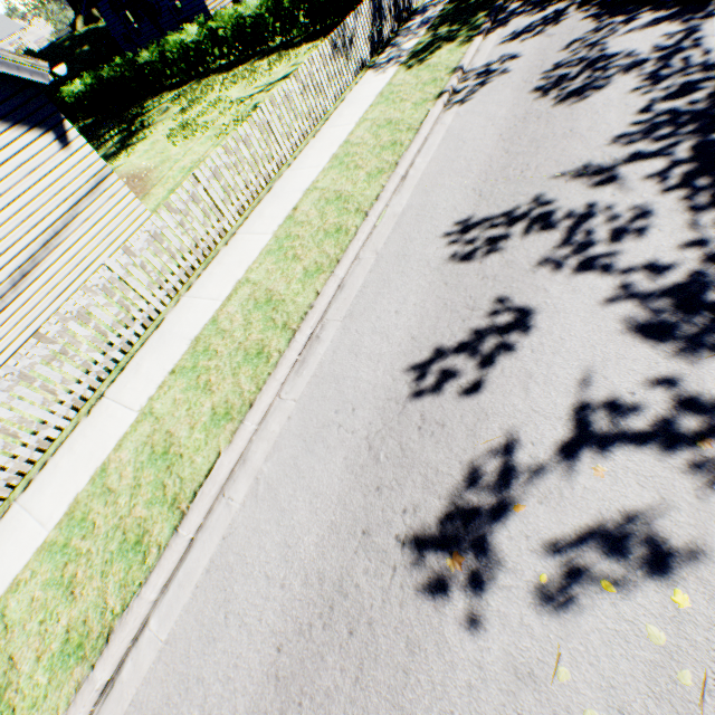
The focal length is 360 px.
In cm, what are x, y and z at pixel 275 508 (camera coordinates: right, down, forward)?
(-89, 164, 386)

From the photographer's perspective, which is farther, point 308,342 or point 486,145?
point 486,145

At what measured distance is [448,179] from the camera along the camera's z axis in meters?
6.23

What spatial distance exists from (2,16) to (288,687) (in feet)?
357

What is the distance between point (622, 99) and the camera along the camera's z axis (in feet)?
18.9

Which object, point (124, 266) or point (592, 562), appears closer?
point (592, 562)

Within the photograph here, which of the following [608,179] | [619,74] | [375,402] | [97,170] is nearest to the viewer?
[375,402]

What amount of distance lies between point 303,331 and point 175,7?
4109cm

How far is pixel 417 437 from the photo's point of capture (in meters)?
3.76

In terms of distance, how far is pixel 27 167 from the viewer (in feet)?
23.3

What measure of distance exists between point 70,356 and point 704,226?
28.8 ft

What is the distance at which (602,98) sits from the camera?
19.6ft

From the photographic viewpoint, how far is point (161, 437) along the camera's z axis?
193 inches

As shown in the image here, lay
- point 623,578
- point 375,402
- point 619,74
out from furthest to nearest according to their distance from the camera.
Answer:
point 619,74
point 375,402
point 623,578

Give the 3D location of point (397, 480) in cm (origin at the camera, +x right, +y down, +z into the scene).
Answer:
(40, 123, 357)

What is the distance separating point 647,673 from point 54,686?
5103mm

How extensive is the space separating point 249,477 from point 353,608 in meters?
1.83

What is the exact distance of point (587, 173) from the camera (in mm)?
5105

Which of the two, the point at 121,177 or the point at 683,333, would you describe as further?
the point at 121,177

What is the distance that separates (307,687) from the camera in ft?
9.45

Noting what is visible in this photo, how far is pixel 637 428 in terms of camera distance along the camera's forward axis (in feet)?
10.2

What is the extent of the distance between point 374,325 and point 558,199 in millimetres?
3138

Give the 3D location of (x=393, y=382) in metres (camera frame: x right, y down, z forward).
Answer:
(0.43, 0.30, 4.24)
